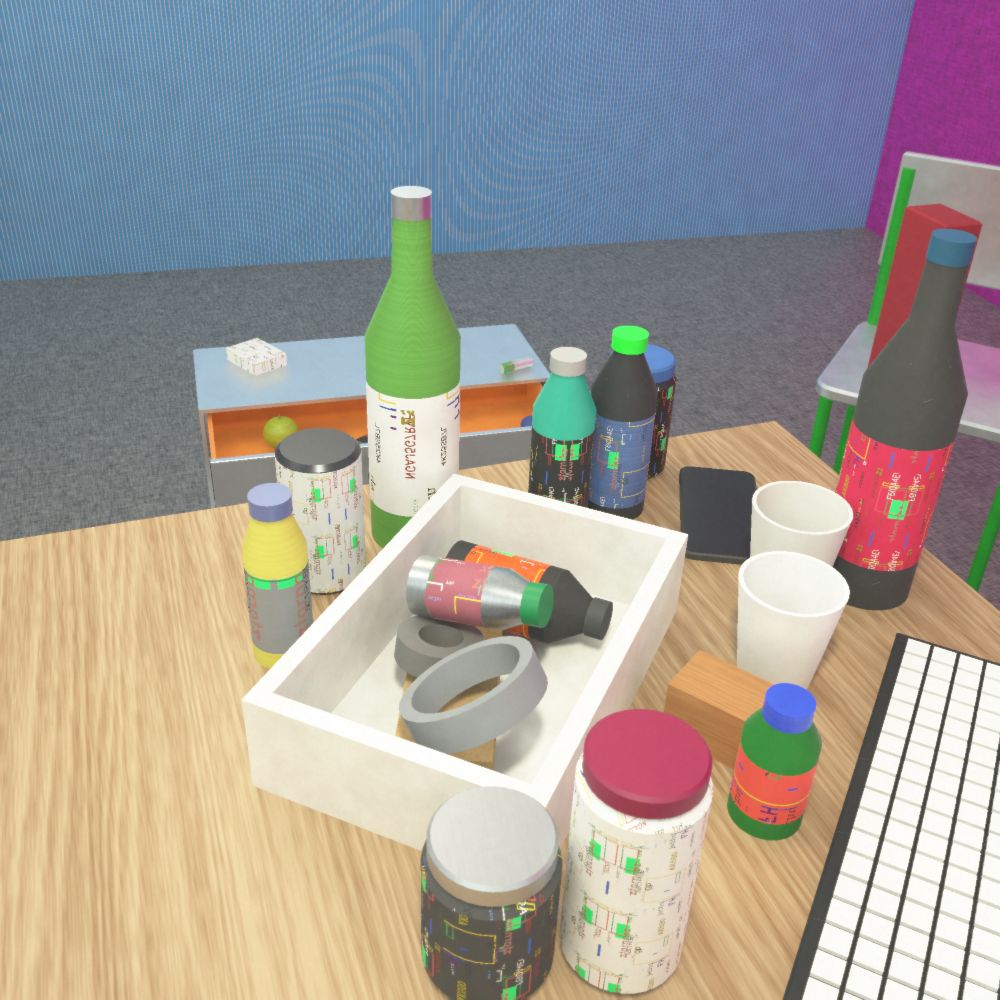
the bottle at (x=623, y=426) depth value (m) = 0.93
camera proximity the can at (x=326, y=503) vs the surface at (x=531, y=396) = can at (x=326, y=503)
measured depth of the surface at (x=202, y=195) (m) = 3.81
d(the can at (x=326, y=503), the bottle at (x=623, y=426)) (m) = 0.27
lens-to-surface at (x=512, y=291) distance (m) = 3.86
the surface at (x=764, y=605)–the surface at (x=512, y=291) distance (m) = 3.22
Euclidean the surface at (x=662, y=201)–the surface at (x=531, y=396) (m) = 2.35
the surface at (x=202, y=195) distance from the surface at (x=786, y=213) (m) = 2.32
